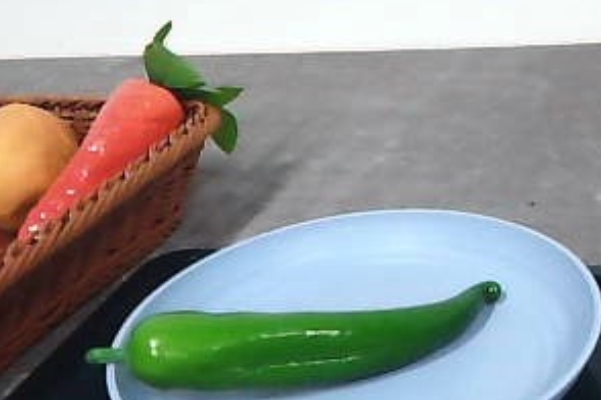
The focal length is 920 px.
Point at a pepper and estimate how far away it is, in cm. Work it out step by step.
Pixel: (187, 350)
Edge pixels: (89, 363), (469, 326)
Size in pixels = √((469 - 89)² + (363 - 326)²) = 382 px
Physical size ≈ 15.4 cm
Depth = focal length × physical size / size in pixels = 920 × 15.4 / 382 = 37.1 cm
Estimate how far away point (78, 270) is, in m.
0.435
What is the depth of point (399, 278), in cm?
43.7
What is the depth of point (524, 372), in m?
0.365
